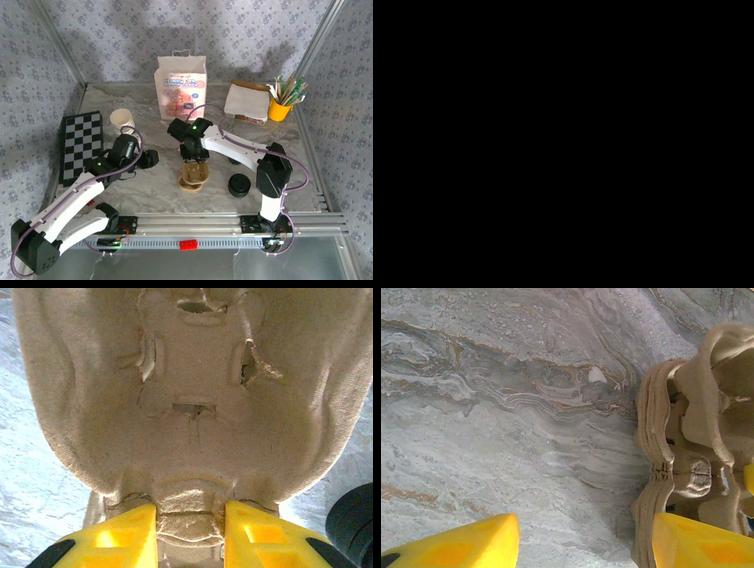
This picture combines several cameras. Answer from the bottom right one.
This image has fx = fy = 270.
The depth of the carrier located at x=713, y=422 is 7 in.
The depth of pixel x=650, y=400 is 9 in.
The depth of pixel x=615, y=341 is 12 in.
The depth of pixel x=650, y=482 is 9 in.
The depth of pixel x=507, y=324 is 10 in.
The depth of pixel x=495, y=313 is 10 in.
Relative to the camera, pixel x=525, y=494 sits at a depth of 9 in.
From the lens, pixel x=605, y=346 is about 11 in away.
